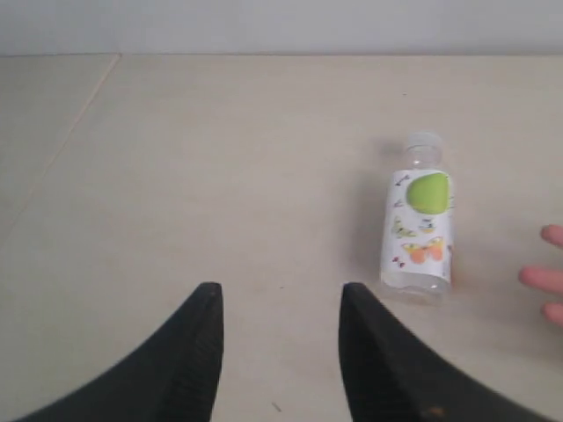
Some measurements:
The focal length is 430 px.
> Give the pixel coordinates of a bottle.
[421, 221]
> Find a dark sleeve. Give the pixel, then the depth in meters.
I don't see a dark sleeve.
